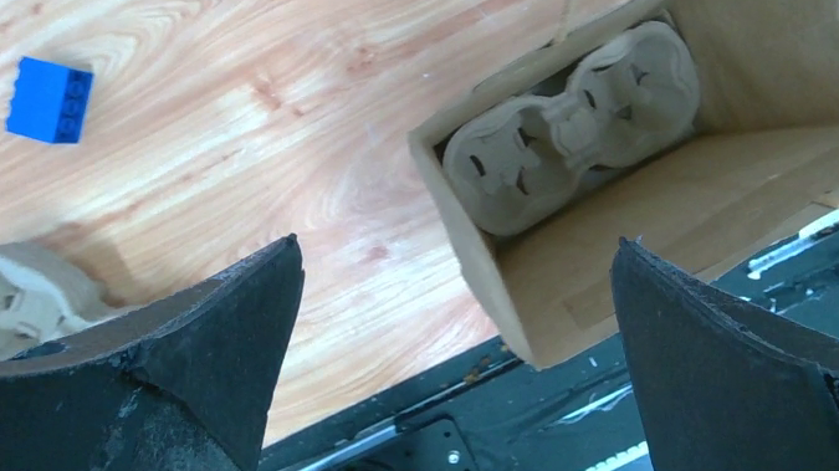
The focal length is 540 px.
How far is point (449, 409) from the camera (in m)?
0.492
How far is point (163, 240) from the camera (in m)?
0.476
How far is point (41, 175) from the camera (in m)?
0.470
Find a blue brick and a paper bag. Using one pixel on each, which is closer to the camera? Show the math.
Blue brick: at (51, 87), depth ≈ 43.4 cm
Paper bag: at (834, 52), depth ≈ 26.3 cm
Comparison: 26.3 < 43.4
Closer to the camera: paper bag
